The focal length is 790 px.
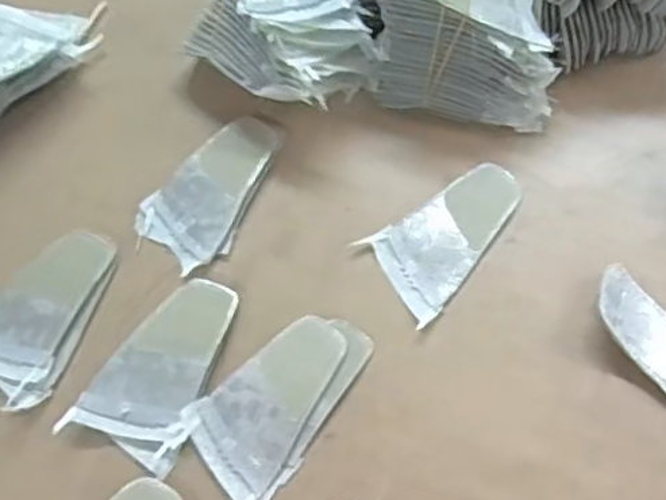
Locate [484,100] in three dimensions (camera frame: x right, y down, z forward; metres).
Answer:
(0.090, -0.086, 0.456)

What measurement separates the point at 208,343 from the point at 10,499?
0.409 feet

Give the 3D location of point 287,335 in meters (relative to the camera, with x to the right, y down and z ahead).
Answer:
(-0.021, 0.046, 0.431)

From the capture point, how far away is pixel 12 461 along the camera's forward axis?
1.468ft

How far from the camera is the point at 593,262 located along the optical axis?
41.9 centimetres

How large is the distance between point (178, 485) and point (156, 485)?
0.011 meters

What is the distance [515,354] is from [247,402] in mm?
140

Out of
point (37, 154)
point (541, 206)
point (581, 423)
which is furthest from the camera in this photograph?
point (37, 154)

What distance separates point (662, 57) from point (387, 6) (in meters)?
0.174

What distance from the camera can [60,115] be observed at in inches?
20.96

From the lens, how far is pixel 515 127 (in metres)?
0.457

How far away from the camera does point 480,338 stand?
0.414 meters

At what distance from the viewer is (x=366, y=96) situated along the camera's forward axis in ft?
1.615

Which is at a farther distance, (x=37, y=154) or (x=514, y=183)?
(x=37, y=154)

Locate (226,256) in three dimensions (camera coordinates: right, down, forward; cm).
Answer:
(-5.6, 0.5, 46.8)

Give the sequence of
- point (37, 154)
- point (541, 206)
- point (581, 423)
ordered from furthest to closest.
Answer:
point (37, 154)
point (541, 206)
point (581, 423)

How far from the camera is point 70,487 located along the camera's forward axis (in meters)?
0.434

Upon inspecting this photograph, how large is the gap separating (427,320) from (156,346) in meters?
0.145

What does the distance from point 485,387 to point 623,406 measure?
0.237 feet

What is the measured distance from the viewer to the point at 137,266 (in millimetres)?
478

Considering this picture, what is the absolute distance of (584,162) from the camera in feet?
1.463

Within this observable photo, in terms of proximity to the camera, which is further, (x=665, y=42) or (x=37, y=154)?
(x=37, y=154)
